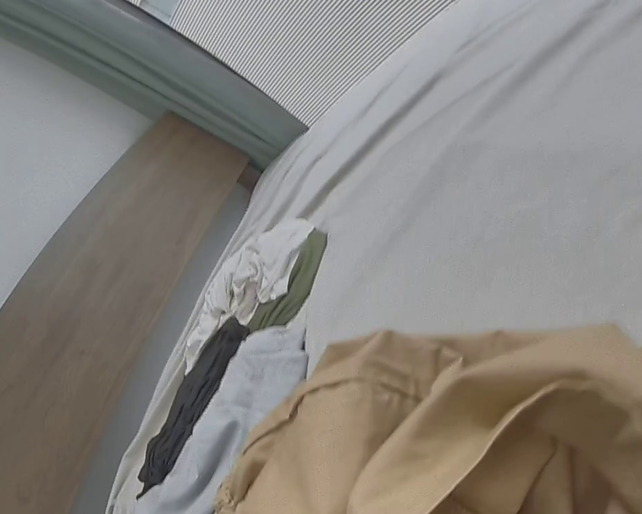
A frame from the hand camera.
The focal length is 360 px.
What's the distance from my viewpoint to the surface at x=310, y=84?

Close to 1.300 m.

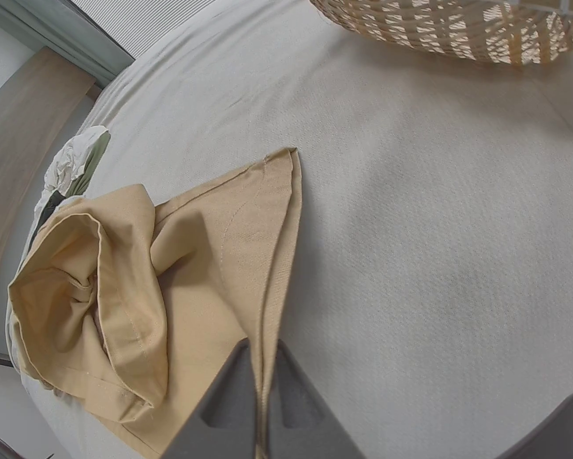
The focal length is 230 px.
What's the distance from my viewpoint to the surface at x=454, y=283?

Close to 0.090 m.

